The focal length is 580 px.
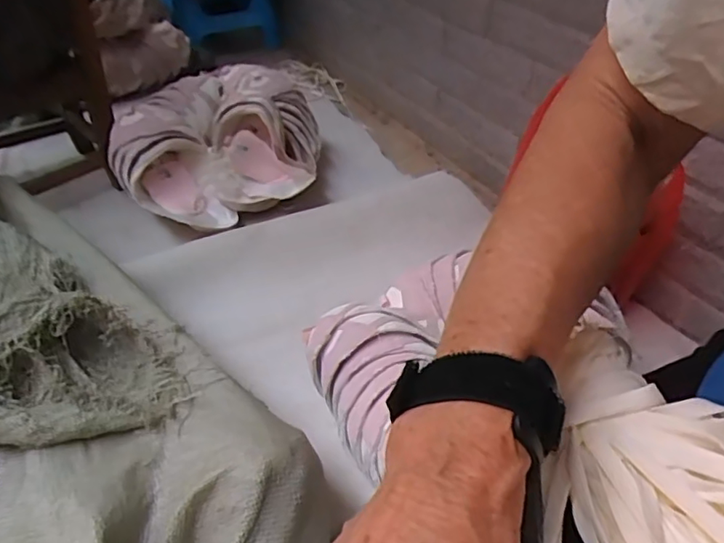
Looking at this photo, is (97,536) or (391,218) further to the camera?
(391,218)

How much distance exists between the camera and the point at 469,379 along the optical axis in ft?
0.698

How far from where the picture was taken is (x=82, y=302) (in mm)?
565

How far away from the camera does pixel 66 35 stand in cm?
103.6

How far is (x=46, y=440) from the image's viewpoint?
1.622ft

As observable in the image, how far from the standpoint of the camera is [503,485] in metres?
0.190

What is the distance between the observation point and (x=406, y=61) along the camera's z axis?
132.5 cm

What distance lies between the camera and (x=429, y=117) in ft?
4.203

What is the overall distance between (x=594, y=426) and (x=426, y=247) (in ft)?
2.825

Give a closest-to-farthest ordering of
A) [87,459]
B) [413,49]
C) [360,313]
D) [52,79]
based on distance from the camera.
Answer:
[87,459] → [360,313] → [52,79] → [413,49]

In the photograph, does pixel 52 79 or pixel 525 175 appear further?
pixel 52 79

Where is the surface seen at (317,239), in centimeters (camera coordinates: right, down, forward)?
(-8.2, -5.9, 105.1)

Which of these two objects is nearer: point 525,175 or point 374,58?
point 525,175

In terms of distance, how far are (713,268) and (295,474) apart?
1.955 feet

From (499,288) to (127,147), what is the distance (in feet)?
3.121

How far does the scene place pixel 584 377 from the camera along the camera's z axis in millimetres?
272

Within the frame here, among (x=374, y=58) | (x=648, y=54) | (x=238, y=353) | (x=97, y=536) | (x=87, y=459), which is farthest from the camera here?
(x=374, y=58)

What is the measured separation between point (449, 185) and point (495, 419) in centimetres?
96.3

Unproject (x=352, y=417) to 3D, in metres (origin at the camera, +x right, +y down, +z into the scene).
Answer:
(-0.010, 0.158, 0.623)

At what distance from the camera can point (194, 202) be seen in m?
1.061

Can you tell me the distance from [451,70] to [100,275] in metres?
0.790

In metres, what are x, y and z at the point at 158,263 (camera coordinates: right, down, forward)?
(-0.322, -0.012, 0.914)

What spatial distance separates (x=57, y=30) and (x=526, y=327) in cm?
109.1
